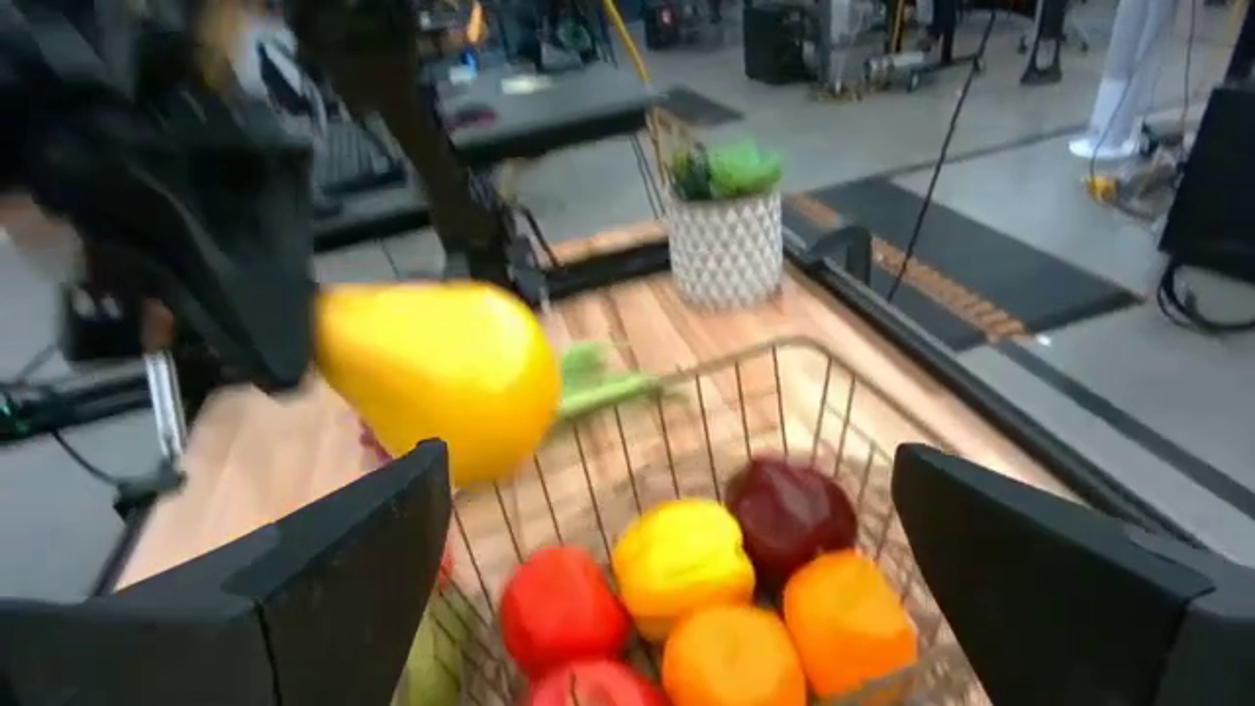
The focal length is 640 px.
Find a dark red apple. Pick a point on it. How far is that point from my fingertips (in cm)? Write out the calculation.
Where the fingertips would meet: pixel (683, 466), depth: about 10.9 cm
Dark red apple: pixel (791, 506), depth: about 37.8 cm
Ahead = object depth - fingertip depth = 37.8 - 10.9 = 26.9 cm
Right of the fingertips: about 9.0 cm
Down from the fingertips: about 7.1 cm
Distance = sqrt(ahead^2 + right^2 + down^2) = sqrt(26.9^2 + 9.0^2 + 7.1^2) = 29.2 cm
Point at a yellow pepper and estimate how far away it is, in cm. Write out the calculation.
Location: (681, 565)
Edge pixels: (620, 589), (741, 537)
Apparent span = sqrt((741 - 620)^2 + (589 - 537)^2) = 132 px
Physical span: about 7.7 cm
Depth = focal length * physical span / apparent span = 640 * 7.7 / 132 = 37.3 cm
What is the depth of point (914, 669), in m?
0.305
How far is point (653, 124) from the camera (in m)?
1.119
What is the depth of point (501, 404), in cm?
20.5
